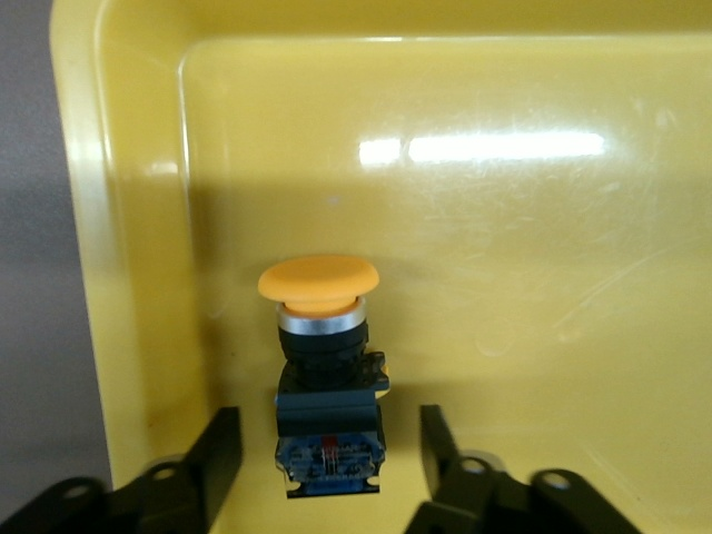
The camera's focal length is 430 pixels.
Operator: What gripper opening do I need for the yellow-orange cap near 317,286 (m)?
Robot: 0.037
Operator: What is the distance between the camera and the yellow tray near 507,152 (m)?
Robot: 0.152
